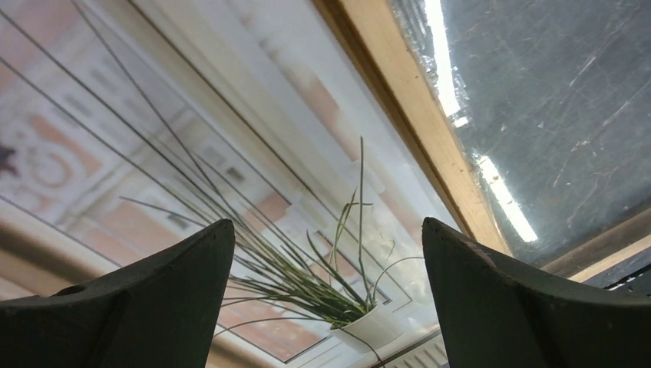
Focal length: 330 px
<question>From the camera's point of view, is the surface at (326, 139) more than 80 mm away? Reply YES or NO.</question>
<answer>YES</answer>
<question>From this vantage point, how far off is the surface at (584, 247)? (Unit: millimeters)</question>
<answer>about 249 mm</answer>
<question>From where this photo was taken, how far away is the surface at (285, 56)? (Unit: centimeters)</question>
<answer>about 14.6 cm</answer>
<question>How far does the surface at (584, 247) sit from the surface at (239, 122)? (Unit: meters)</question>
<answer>about 0.265 m</answer>
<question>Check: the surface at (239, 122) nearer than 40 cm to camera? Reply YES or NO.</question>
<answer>YES</answer>
